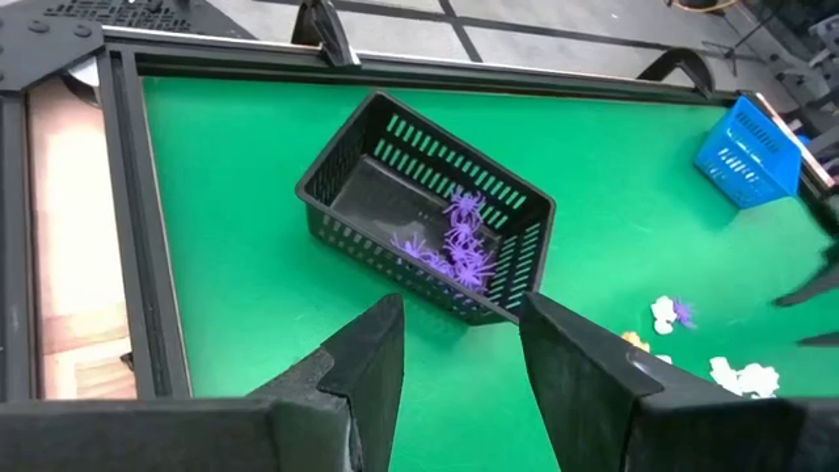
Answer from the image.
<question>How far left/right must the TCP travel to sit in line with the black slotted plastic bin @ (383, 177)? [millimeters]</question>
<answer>41 mm to the left</answer>
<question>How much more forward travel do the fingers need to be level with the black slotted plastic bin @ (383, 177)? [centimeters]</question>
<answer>21.9 cm</answer>
